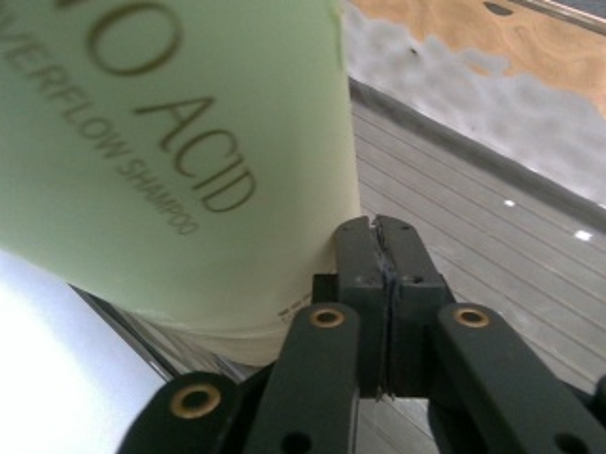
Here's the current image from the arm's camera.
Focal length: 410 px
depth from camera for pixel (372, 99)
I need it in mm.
around 212 millimetres

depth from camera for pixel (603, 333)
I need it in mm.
around 146 millimetres

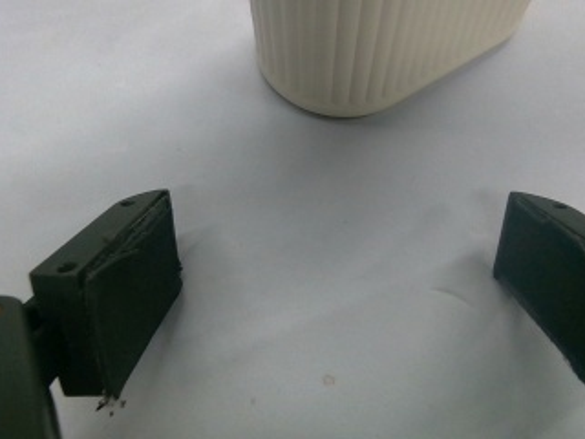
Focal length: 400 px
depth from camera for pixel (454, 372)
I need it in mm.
around 92 millimetres

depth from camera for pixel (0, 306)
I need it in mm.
around 64 millimetres

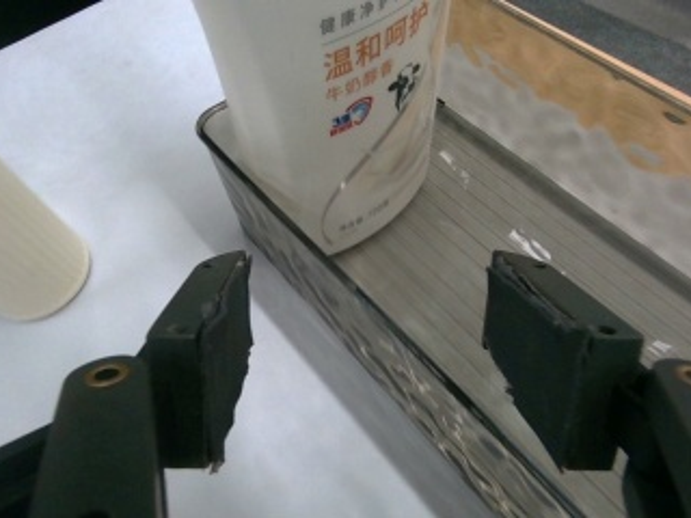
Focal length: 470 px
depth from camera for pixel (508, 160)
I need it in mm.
around 271 millimetres

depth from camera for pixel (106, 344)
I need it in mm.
around 227 millimetres

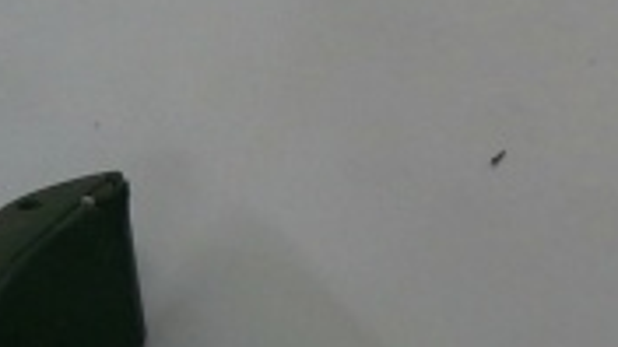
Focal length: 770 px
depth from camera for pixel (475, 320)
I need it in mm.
around 95 millimetres

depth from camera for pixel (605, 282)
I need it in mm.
around 93 millimetres

